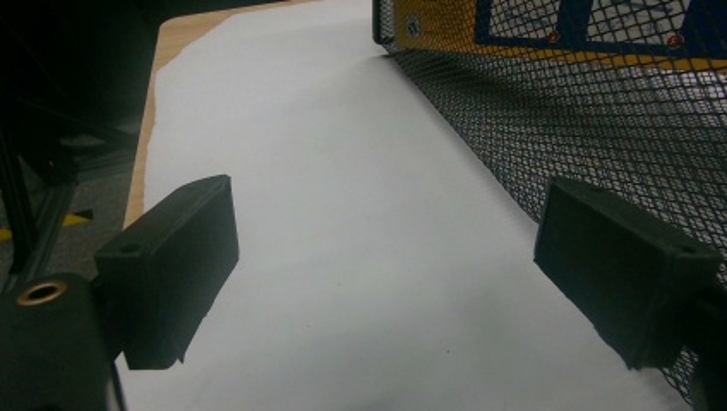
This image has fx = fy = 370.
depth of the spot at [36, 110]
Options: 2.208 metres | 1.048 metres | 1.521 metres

1.048 metres

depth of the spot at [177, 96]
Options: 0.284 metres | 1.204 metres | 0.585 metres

0.284 metres

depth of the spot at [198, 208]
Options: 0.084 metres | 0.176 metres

0.084 metres

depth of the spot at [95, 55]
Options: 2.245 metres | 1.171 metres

1.171 metres

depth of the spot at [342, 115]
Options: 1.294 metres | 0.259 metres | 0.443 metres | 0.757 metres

0.259 metres

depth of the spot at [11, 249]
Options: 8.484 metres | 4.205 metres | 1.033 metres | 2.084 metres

1.033 metres

